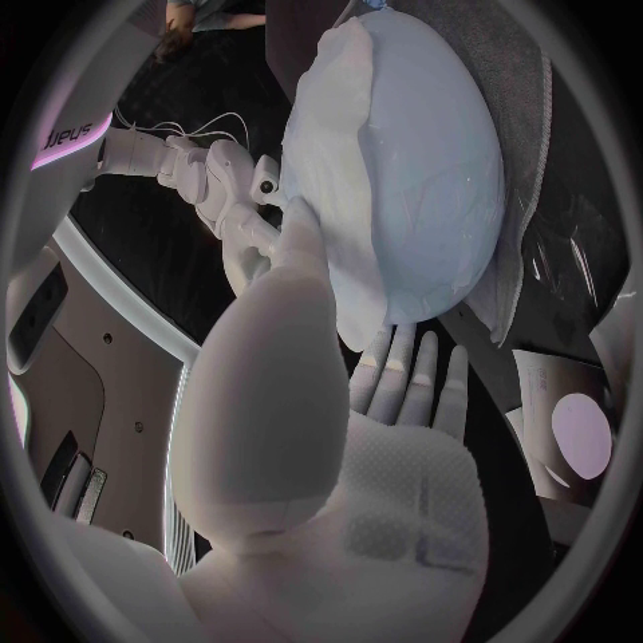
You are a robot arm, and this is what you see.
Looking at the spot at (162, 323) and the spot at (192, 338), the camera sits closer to the spot at (162, 323).
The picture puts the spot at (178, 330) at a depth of 1.22 meters.
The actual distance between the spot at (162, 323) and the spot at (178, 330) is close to 0.16 meters.
